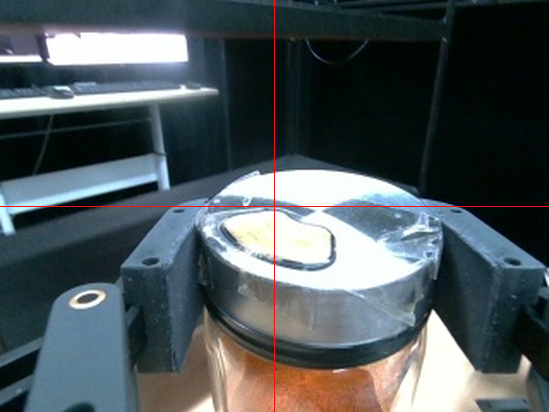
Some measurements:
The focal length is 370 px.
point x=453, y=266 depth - 8.4 cm
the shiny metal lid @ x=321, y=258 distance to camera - 7.6 cm
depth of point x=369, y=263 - 7.5 cm
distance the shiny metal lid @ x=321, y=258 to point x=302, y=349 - 1.8 cm
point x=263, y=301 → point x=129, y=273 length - 2.6 cm
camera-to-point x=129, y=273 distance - 7.1 cm
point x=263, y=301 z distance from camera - 7.2 cm
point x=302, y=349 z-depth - 7.2 cm
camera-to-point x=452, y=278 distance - 8.5 cm
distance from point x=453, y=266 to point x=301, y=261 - 3.7 cm
